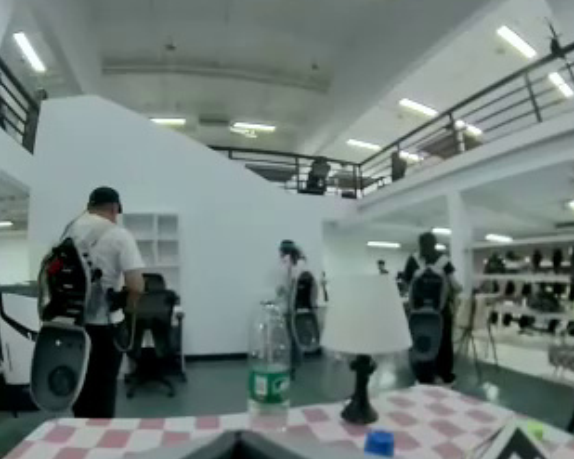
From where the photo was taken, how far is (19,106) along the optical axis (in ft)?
7.771

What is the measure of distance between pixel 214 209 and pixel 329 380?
2.298 metres

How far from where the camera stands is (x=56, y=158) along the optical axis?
267.4cm

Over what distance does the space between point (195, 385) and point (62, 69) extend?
5.121 meters

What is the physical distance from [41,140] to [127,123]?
43.30 inches

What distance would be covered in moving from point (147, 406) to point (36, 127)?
360.5 centimetres

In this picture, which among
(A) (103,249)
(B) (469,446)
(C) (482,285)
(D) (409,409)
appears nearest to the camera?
(B) (469,446)

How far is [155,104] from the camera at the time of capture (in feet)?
21.115

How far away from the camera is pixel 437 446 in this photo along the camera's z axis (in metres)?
0.440

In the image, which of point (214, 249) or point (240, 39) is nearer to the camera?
point (214, 249)

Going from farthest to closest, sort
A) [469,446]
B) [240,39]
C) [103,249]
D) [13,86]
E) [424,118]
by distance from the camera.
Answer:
[424,118] → [240,39] → [13,86] → [103,249] → [469,446]

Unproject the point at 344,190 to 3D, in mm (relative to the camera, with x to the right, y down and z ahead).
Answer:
(1210, -830, 6092)

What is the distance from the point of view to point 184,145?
326.3cm

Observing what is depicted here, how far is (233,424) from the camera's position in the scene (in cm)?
52.0

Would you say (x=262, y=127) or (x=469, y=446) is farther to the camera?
(x=262, y=127)

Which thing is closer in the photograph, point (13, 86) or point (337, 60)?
point (13, 86)

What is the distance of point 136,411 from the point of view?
1.573 m

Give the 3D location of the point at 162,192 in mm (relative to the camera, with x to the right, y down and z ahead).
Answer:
(-1396, -470, 3037)

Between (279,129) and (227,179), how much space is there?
505.3 centimetres

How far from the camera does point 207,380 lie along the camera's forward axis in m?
2.367

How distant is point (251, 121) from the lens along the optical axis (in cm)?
747.5

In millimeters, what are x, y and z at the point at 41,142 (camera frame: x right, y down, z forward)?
(-2864, -1245, 2645)

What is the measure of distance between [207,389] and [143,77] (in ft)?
20.681
